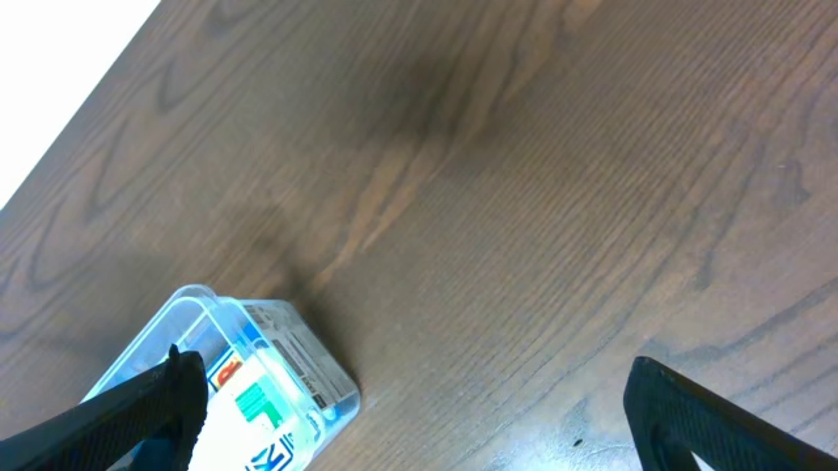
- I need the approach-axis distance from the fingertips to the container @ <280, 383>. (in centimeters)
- 13.4 centimeters
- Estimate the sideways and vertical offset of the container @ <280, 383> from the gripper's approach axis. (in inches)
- left 3.4 inches, down 5.1 inches
